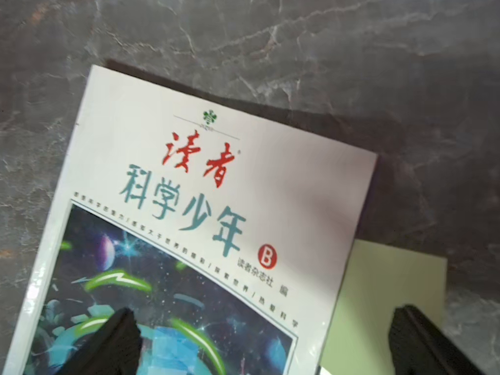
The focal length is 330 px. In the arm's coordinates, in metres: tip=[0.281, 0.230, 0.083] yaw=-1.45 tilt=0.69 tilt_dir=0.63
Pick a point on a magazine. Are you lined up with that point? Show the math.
Magazine: at (204, 232)
Going straight down, the gripper lands at: (319, 269)
Gap right in the picture ~ -0.065 m
Gap up in the picture ~ 0.014 m
Picture right, in the arm's axes = (cos(yaw), sin(yaw)) = (cos(-1.45), sin(-1.45)) = (0.121, -0.993)
Picture up, in the arm's axes = (-sin(yaw), cos(yaw)) = (0.993, 0.121)
Move = gap right * picture right + gap up * picture up = -0.065 * (0.121, -0.993) + 0.014 * (0.993, 0.121) = (0.006, 0.066) m
Goal = tip + move = (0.281, 0.230) + (0.006, 0.066) = (0.287, 0.296) m
Distance to move = sqrt(0.006**2 + 0.066**2) = 0.066 m
Lined up (within 0.02 m)? 0.066 >= 0.02, so no
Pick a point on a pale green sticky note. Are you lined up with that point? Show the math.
Pale green sticky note: at (382, 309)
Going straight down, the gripper lands at: (319, 269)
Gap right in the picture ~ 0.028 m
Gap up in the picture ~ -0.015 m
Picture right, in the arm's axes = (cos(yaw), sin(yaw)) = (cos(-1.45), sin(-1.45)) = (0.121, -0.993)
Picture up, in the arm's axes = (-sin(yaw), cos(yaw)) = (0.993, 0.121)
Move = gap right * picture right + gap up * picture up = 0.028 * (0.121, -0.993) + (-0.015) * (0.993, 0.121) = (-0.012, -0.030) m
Goal = tip + move = (0.281, 0.230) + (-0.012, -0.030) = (0.269, 0.200) m
Distance to move = sqrt((-0.012)**2 + (-0.030)**2) = 0.032 m
Lined up (within 0.02 m)? 0.032 >= 0.02, so no
